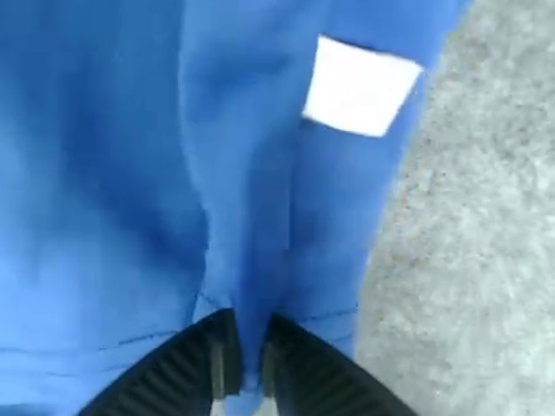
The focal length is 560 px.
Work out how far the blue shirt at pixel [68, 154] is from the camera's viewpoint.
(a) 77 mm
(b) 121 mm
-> b
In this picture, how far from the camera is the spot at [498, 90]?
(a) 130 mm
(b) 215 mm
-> a
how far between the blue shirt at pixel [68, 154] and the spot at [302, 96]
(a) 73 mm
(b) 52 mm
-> b
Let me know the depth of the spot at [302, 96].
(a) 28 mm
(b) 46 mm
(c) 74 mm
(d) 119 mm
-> d
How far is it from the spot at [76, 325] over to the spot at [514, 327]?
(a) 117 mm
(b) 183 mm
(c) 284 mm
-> a
